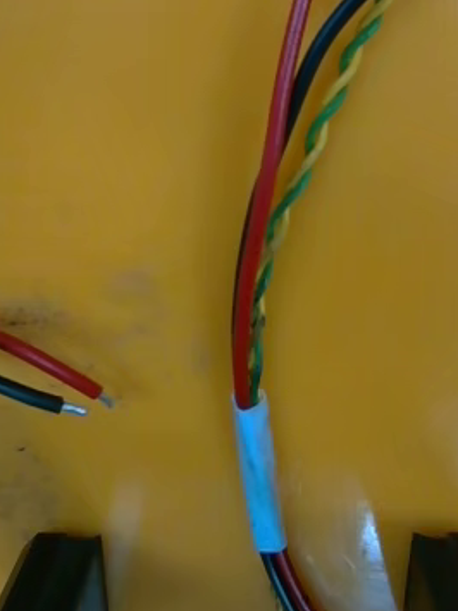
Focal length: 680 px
[request] How far does the point at (414, 150) lie from the point of view of this shot? Tell me briefly.
[reply] The camera is 79 mm from the point at (414, 150).
[request] Estimate how far from the lens the point at (436, 267) is. Tell me briefly.
[reply] Roughly 86 mm from the viewpoint.
[request] Depth reading at the point at (136, 334)? Tell me briefly.
[reply] Looks like 91 mm.
[request] What distance is the point at (138, 135) from the camera at? Tell me briefly.
[reply] Its depth is about 79 mm.
[request] how far apart the point at (152, 381) and the point at (138, 135)
Tell me briefly.
[reply] It's about 33 mm.
[request] Could you estimate how far the point at (455, 172) is from the camera? Tell me briefly.
[reply] I'd say 80 mm.
